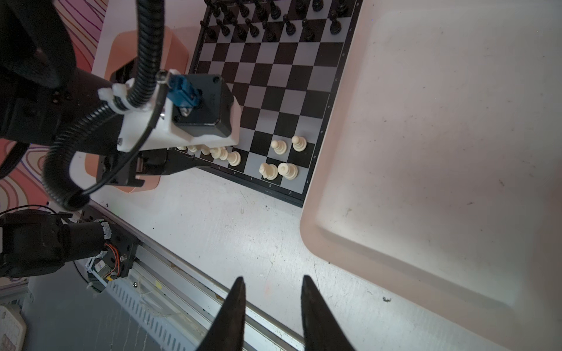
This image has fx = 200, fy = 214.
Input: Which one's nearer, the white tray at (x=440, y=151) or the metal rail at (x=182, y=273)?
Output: It's the white tray.
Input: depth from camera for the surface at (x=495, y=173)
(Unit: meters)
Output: Depth: 0.170 m.
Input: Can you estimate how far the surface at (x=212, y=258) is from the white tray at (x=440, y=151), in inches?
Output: About 11.9 in, straight-line.
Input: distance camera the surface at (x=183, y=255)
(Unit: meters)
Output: I'd estimate 0.315 m.
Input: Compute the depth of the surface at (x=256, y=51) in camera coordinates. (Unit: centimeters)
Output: The surface at (x=256, y=51) sits about 26.9 cm away.
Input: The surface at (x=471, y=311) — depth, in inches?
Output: About 6.4 in.
